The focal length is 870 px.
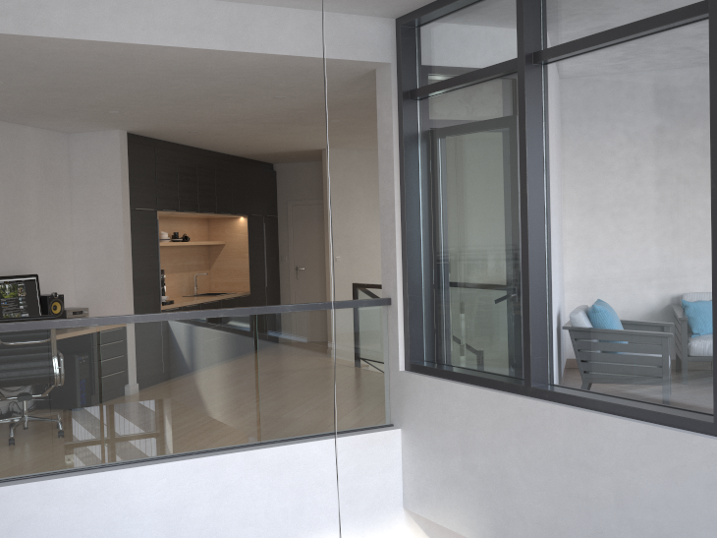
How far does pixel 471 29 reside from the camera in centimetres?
546

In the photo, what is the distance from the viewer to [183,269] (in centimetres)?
1132

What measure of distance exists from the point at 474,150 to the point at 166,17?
205 cm

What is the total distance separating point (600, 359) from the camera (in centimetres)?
464

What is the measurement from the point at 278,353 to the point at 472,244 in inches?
56.5

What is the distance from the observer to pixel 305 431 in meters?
5.78

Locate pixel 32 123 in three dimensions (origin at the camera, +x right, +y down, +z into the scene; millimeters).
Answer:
(-3064, -1369, 8047)

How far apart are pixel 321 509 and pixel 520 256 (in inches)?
83.5

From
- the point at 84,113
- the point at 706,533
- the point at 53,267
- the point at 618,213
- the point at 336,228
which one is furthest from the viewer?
the point at 336,228

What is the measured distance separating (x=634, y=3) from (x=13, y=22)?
327 cm

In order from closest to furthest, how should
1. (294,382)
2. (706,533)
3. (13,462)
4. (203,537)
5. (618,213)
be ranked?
(706,533), (618,213), (13,462), (203,537), (294,382)

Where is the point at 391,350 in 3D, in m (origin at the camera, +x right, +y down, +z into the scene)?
(0.23, 0.57, 6.10)

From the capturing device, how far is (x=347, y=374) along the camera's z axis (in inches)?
233

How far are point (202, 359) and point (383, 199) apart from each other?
1708mm

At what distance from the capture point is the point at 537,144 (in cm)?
492

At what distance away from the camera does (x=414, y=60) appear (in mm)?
5978

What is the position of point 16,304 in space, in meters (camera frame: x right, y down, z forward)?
(-3.10, 0.32, 7.72)

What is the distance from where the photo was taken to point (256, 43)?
546 centimetres

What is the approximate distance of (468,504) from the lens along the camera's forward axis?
5.39 metres

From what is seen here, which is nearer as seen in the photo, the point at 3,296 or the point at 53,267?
the point at 3,296

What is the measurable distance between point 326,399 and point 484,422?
1149mm

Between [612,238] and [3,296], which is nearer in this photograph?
[612,238]

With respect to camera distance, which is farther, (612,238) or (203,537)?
(203,537)
